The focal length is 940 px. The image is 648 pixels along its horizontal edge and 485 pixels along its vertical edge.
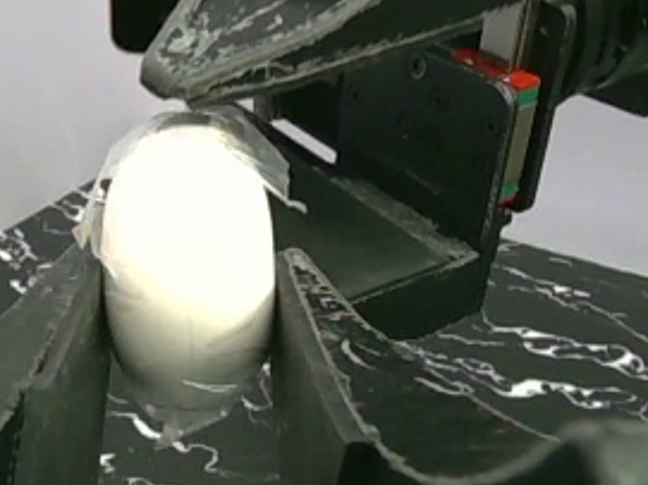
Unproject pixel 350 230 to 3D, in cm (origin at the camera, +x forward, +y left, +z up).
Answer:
(20.7, -0.5, 0.3)

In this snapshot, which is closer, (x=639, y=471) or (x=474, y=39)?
(x=639, y=471)

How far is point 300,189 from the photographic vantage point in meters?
0.217

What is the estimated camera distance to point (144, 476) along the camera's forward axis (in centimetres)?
57.5

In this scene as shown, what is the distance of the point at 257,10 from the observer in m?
0.158

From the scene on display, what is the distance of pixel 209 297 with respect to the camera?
12.2 centimetres

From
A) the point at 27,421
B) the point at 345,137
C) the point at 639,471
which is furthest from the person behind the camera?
the point at 345,137

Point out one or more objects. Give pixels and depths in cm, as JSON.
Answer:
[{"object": "table", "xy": [579, 335], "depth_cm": 70.8}, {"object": "charging case", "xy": [185, 240], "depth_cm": 12.2}]

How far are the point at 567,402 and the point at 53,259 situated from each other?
1.390 feet

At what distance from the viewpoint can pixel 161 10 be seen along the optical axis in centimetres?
28.4

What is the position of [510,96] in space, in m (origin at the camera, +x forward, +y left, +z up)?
(0.193, -0.037, 0.030)

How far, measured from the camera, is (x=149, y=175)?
12.8 cm

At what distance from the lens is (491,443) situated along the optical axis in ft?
0.260

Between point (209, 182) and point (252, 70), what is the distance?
0.027m

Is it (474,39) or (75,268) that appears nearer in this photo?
(75,268)

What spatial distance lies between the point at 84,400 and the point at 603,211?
2.512 ft

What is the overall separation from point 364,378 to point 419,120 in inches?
4.91

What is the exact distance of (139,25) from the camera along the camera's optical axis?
0.945 feet
